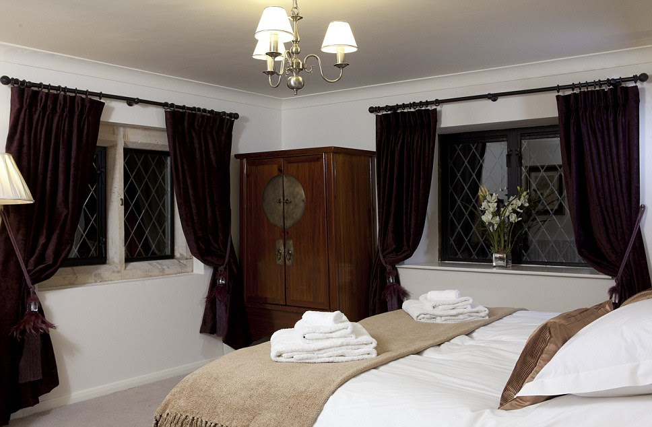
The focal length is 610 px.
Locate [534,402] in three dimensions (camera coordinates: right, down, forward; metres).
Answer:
(0.61, 0.56, 1.79)

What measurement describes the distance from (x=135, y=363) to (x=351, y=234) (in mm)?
1855

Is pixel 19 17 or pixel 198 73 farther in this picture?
pixel 198 73

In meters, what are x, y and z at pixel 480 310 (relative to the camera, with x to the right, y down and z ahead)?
(0.81, 0.51, 3.18)

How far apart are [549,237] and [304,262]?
6.27 feet

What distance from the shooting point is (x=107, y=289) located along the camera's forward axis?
4.23 m

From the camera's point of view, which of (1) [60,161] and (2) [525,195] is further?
(2) [525,195]

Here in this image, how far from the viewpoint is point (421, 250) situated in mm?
5039

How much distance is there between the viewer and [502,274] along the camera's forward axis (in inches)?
174

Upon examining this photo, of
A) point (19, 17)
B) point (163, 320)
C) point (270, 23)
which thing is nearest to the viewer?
point (270, 23)

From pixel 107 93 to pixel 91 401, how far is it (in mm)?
2092

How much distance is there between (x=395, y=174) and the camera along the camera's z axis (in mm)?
4723

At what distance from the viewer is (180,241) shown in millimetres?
4910

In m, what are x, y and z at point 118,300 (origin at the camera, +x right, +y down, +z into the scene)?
(-1.47, 0.62, 4.30)

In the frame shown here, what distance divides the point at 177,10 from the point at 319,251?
7.08 ft

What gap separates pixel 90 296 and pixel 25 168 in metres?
0.96

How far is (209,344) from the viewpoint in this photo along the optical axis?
494 cm

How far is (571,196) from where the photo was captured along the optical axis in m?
4.10

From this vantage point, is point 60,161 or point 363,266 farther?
point 363,266

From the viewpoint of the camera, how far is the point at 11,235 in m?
3.63

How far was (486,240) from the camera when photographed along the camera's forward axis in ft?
16.3

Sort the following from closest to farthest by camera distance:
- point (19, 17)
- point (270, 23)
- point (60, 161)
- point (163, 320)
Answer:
point (270, 23) → point (19, 17) → point (60, 161) → point (163, 320)

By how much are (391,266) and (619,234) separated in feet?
5.39
